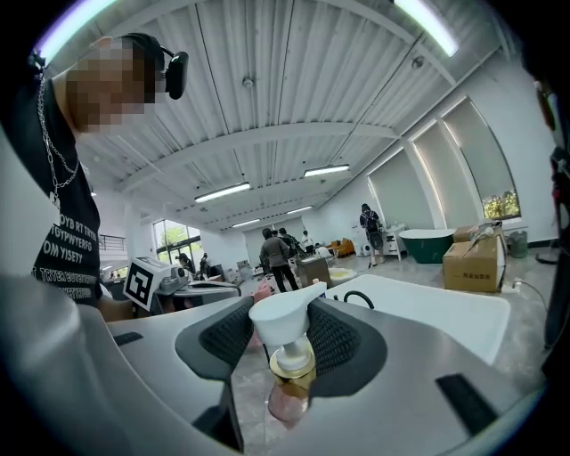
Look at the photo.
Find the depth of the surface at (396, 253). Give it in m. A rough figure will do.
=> ~2.70 m
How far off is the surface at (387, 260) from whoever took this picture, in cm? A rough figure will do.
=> ~296 cm
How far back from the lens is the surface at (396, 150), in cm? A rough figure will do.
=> ~244 cm
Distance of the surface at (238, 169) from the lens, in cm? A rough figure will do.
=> ~247 cm
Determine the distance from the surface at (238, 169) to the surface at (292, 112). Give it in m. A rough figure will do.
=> ~1.48 m
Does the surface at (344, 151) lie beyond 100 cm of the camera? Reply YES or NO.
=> YES
